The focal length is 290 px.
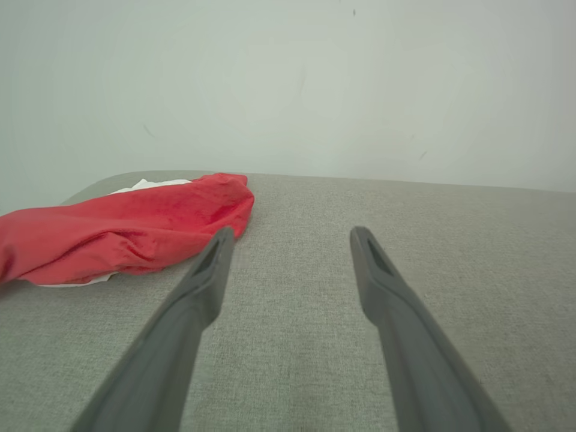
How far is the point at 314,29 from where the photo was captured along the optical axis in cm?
53.1

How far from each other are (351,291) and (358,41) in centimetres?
48.7

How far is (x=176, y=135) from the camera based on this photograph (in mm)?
628

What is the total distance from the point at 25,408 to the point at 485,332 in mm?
317

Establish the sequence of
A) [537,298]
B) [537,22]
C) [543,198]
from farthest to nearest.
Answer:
[537,22], [543,198], [537,298]

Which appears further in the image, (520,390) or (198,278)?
(520,390)

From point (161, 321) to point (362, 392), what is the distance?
0.161m

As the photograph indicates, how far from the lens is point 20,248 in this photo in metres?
0.214

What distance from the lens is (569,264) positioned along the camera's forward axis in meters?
0.285

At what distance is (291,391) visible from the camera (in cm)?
17.9

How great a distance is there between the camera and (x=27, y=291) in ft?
0.795

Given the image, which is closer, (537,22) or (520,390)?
(520,390)

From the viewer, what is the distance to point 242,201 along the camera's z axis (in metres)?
0.308

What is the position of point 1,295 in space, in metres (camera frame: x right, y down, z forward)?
(-0.247, 0.068, 0.239)

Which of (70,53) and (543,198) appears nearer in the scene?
(543,198)

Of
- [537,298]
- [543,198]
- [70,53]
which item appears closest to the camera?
[537,298]

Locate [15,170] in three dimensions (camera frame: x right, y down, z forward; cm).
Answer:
(-64.8, -10.9, 67.7)

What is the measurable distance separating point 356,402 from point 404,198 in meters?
0.289

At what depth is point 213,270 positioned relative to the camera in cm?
8.6

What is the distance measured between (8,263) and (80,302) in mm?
62

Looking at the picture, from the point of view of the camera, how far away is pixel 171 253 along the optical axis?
238 mm

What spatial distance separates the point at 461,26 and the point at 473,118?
17.2 cm

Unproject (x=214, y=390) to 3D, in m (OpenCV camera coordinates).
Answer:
(-0.046, 0.110, 0.178)
